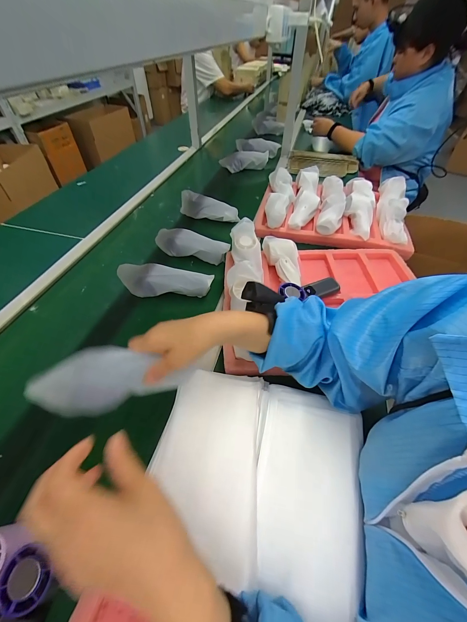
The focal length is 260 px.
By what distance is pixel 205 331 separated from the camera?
31.4 centimetres

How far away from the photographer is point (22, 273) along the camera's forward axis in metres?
0.787

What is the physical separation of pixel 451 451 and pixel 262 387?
22.7 cm

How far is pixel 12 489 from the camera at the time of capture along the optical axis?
36.5 centimetres

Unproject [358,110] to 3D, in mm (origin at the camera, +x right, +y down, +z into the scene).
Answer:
(716, -1155, 1474)

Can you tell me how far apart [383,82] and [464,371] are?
1580mm

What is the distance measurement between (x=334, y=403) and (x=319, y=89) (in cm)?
191.1

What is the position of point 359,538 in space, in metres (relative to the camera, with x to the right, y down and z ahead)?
(0.139, 0.253, 0.285)

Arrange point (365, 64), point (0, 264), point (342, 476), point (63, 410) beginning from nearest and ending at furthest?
1. point (63, 410)
2. point (342, 476)
3. point (0, 264)
4. point (365, 64)

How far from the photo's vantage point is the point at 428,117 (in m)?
0.959

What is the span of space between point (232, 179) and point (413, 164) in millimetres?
794

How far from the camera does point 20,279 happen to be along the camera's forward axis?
787 millimetres

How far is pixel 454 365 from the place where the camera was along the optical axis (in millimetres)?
176

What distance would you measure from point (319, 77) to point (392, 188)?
1439mm

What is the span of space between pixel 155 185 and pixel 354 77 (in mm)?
1457

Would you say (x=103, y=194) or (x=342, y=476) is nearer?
(x=342, y=476)

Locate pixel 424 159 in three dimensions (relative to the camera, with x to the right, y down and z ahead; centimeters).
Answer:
(81.9, -65.2, 110.1)

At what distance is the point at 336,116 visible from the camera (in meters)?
1.544

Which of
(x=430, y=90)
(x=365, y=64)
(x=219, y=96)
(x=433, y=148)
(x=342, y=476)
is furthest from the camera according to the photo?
(x=219, y=96)

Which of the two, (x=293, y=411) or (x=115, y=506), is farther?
(x=293, y=411)

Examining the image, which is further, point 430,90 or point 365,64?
point 365,64

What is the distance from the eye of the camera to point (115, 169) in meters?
1.017

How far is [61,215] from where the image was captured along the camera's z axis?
82.7 cm
